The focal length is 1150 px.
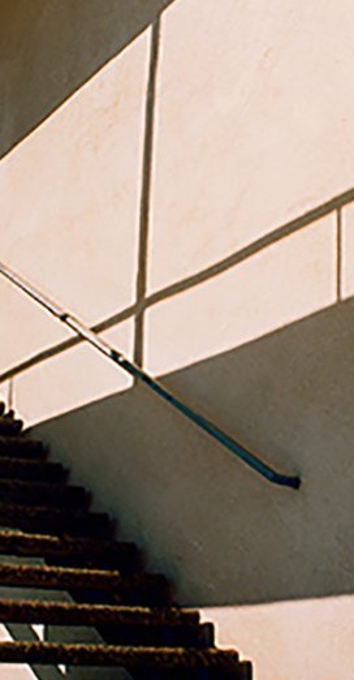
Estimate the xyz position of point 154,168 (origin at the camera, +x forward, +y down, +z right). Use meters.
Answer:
(4.89, -0.72, -0.10)

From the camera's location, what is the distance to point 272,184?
13.3ft

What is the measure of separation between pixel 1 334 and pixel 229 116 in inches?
86.7

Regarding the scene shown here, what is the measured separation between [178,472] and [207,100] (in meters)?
1.47

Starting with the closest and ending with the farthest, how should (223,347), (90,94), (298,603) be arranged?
(298,603) < (223,347) < (90,94)

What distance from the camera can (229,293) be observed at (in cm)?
417

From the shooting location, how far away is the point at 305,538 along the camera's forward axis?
11.6 ft

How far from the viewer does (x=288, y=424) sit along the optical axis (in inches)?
146

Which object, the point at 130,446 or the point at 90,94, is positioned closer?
the point at 130,446

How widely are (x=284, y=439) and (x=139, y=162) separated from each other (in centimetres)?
177

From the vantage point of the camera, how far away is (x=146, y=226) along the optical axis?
16.0 feet

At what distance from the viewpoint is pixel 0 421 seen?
18.2 feet

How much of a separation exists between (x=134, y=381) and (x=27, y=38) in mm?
2645

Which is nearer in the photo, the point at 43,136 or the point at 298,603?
the point at 298,603

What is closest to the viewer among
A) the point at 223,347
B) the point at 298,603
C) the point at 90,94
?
the point at 298,603

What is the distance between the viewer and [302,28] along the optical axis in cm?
405

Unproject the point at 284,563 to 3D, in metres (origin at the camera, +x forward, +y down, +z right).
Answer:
(3.61, 0.71, 0.34)

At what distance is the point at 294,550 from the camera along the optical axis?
11.7ft

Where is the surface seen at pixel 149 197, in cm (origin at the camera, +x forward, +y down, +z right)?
(489, -60, -12)

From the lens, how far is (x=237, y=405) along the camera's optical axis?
13.1 feet

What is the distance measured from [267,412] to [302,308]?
37 centimetres

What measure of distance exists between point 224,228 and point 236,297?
31 centimetres
